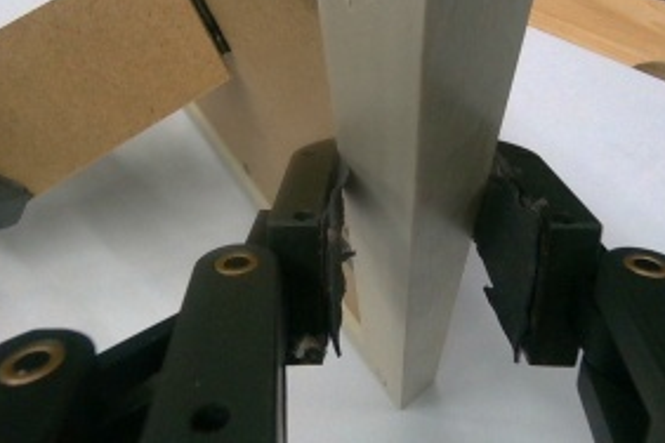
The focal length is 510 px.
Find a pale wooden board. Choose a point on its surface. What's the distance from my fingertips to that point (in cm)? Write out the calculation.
Where the fingertips would meet: at (400, 189), depth ≈ 11.2 cm
Pale wooden board: at (53, 90), depth ≈ 18.0 cm
Ahead = object depth - fingertip depth = 18.0 - 11.2 = 6.8 cm
Right of the fingertips ≈ -11.7 cm
Down from the fingertips ≈ -3.1 cm
Straight-line distance = √(ahead² + right² + down²) = √(6.8² + (-11.7)² + (-3.1)²) = 13.9 cm
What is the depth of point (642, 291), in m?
0.063
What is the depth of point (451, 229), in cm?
9.9
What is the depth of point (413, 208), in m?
0.085
